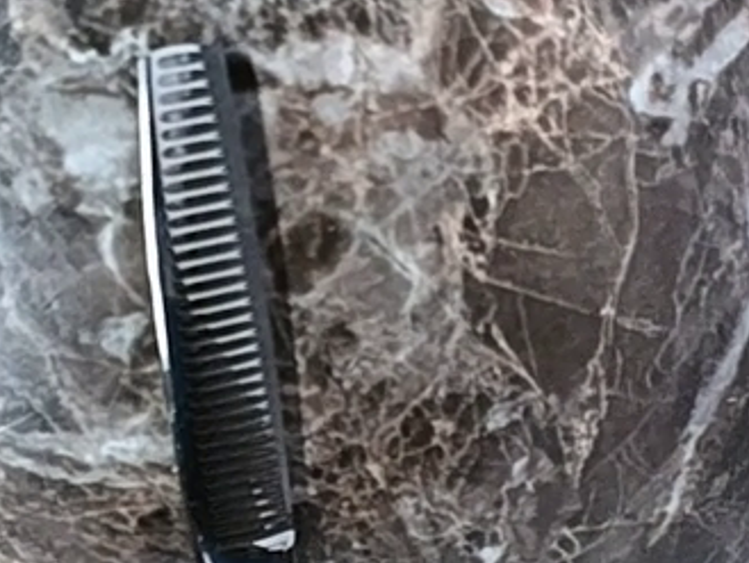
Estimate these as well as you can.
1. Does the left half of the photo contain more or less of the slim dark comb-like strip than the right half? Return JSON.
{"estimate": "more"}
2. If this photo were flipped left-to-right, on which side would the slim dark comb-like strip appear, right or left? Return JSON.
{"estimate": "right"}
